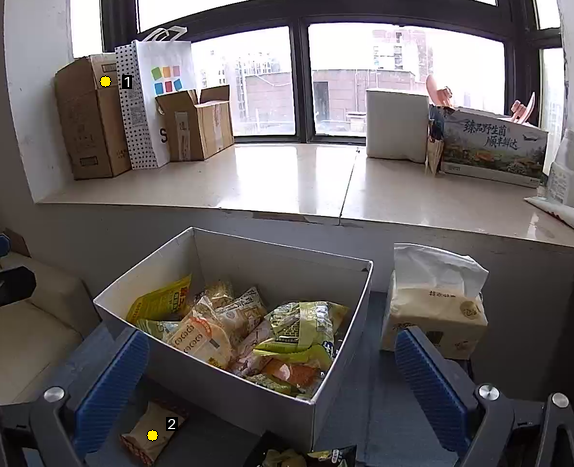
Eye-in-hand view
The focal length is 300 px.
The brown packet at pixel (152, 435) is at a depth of 248 millimeters.
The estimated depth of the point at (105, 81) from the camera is 668 millimeters.
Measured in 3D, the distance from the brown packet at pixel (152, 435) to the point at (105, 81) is 883 millimeters.
